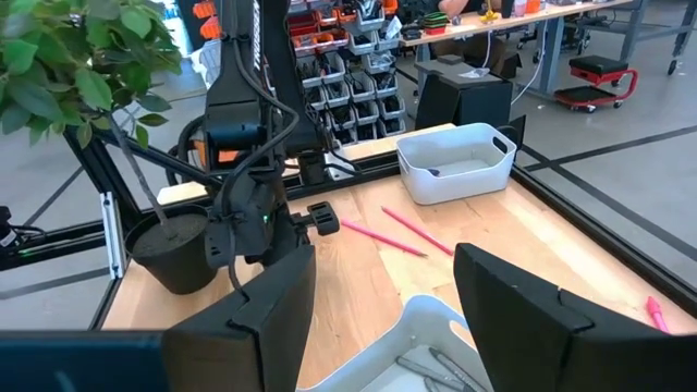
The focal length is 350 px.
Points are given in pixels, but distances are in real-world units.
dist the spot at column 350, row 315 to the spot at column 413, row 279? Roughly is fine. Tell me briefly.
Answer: About 10 cm, straight-line.
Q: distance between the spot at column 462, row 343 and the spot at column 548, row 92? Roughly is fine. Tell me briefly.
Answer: Straight line: 336 cm.
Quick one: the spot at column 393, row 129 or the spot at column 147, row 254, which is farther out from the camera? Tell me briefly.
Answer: The more distant is the spot at column 393, row 129.
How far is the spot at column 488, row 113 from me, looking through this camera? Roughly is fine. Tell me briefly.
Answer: It's 177 cm away.
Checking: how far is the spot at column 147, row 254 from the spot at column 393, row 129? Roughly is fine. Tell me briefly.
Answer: Just about 220 cm.
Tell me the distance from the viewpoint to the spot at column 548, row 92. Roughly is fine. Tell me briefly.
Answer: That's 308 cm.
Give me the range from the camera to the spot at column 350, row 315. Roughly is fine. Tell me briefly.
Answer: Roughly 46 cm.
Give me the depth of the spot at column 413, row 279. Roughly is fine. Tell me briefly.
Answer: 50 cm, roughly.
